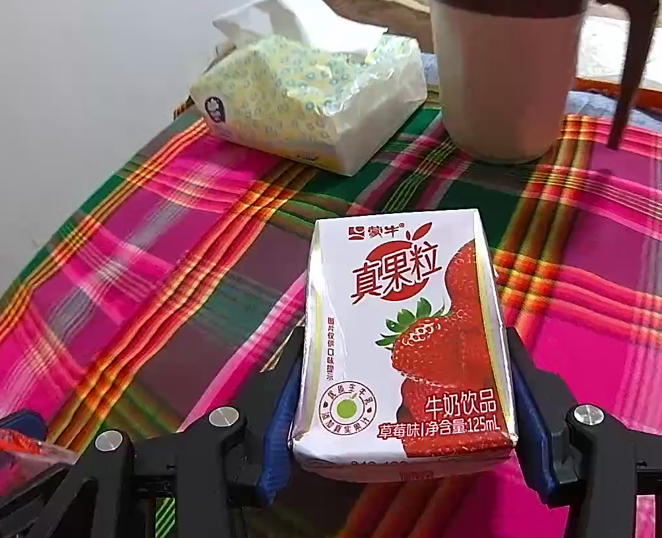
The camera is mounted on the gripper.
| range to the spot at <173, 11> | 97.9 centimeters. |
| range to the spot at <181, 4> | 98.5 centimeters. |
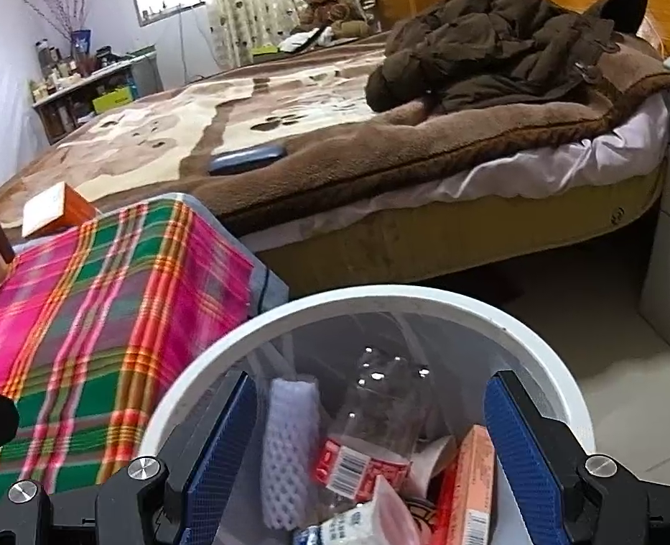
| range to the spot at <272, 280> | 61.5 centimeters. |
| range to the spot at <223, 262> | 50.5 centimeters. |
